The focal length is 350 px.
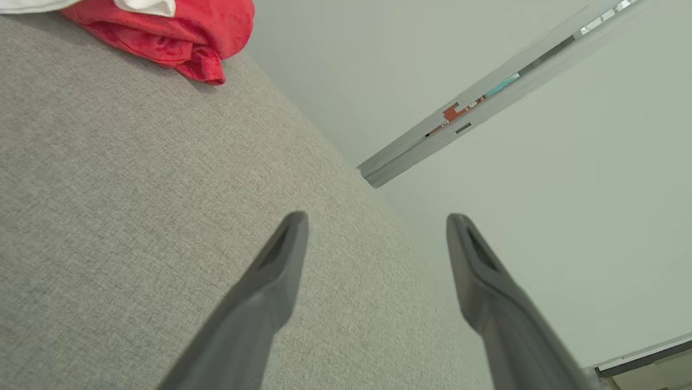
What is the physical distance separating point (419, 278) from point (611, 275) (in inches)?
30.42

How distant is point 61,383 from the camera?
5.66 inches

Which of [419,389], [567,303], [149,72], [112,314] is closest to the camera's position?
[112,314]

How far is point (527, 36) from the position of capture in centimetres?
62.4

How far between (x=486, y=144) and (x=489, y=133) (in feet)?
0.080

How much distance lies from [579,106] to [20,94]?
816mm

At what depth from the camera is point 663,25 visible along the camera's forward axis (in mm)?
580

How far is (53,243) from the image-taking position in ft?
0.545

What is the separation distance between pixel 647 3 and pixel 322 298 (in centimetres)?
74.5

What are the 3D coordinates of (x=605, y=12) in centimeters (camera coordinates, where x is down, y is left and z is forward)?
(-32.3, -45.9, 58.6)

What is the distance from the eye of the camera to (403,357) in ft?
1.040

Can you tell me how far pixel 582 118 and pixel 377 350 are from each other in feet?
2.195

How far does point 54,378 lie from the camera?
0.469 feet

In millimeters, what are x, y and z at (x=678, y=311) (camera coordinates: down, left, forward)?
(339, -967, 920)

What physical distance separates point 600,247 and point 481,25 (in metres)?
0.637

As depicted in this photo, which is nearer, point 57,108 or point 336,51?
point 57,108

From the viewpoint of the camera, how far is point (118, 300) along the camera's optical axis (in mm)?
174

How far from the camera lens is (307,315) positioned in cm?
25.8

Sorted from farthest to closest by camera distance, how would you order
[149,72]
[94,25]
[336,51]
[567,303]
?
[567,303]
[336,51]
[149,72]
[94,25]

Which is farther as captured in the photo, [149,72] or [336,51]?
[336,51]

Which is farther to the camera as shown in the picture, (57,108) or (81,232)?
(57,108)

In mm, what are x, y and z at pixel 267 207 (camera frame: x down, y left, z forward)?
(10, 63, 285)

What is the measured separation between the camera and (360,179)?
47.6 cm
